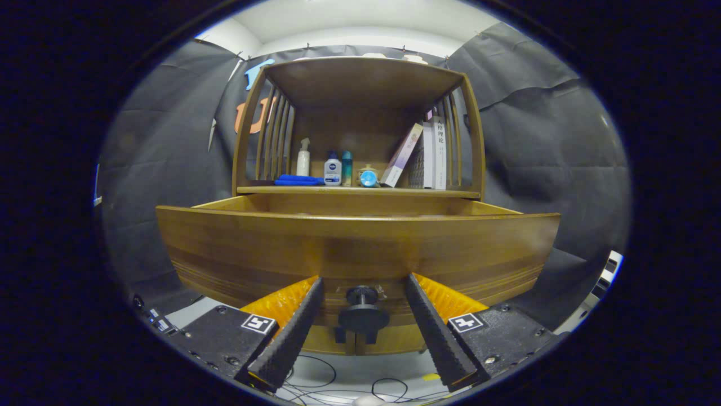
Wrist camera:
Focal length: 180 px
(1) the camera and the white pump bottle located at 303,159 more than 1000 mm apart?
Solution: No.
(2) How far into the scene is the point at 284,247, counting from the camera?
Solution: 132 mm.
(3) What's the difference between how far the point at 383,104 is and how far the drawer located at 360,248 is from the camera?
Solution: 455 mm.
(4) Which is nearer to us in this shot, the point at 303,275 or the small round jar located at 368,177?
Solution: The point at 303,275.
